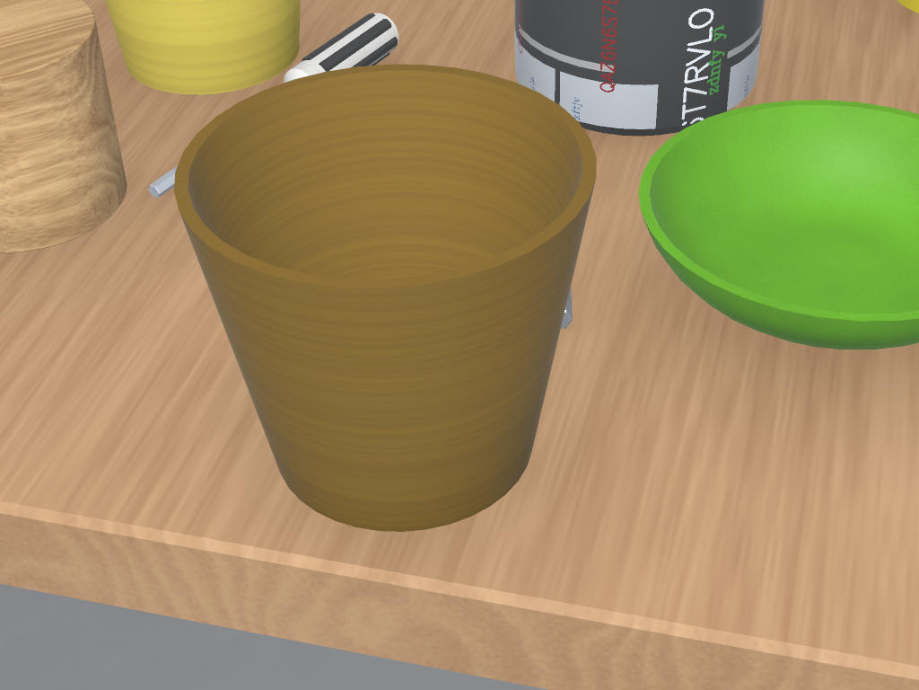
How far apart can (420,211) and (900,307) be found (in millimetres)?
133

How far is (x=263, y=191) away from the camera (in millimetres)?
361

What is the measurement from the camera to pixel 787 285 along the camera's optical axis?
0.418 m

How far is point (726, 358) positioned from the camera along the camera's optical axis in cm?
40.0

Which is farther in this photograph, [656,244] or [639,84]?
[639,84]

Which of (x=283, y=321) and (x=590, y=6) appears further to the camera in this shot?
(x=590, y=6)

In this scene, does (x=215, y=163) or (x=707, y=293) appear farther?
(x=707, y=293)

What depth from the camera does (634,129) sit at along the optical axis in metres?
0.483

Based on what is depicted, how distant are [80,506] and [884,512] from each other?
18.9cm

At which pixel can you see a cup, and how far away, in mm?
(398, 354), 308 mm

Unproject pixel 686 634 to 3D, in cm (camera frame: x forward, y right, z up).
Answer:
(32.9, 4.9, -6.2)

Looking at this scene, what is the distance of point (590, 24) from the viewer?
46.4 centimetres

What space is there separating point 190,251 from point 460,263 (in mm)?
102

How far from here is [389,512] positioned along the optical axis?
0.348m

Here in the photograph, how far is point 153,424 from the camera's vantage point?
386mm

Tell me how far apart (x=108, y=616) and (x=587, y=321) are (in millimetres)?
976

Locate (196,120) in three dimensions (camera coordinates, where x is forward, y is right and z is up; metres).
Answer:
(0.506, -0.087, 0.074)

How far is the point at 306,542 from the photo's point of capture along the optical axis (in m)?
0.352
